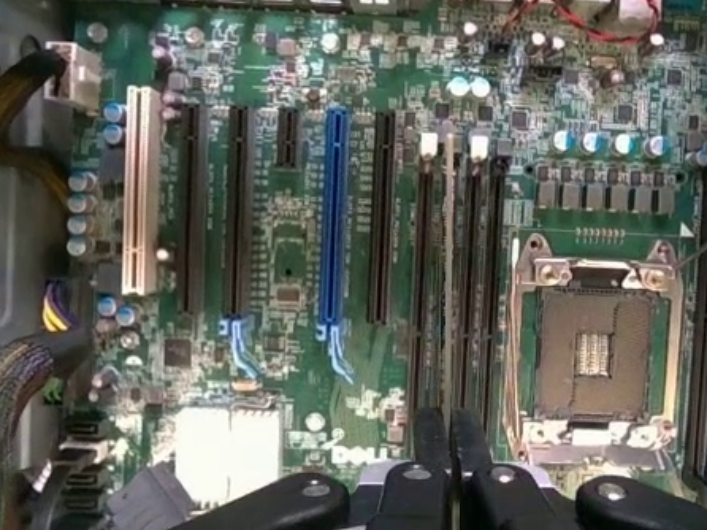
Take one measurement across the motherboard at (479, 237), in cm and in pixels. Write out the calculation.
Actual size ≈ 27.1 cm
Opposite edges: (69, 252), (703, 229)
Size in pixels = √((703 − 69)² + (252 − 229)²) = 634 px
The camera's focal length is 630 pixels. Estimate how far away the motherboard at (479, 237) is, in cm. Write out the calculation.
Distance from the camera = focal length × actual size ÷ size in pixels = 630 × 27.1 ÷ 634 = 26.9 cm
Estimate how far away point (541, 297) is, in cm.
27.0
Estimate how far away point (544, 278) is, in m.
0.265
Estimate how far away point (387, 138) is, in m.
0.260
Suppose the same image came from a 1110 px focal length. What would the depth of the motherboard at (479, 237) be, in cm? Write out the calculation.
Distance from the camera = focal length × actual size ÷ size in pixels = 1110 × 27.1 ÷ 634 = 47.4 cm
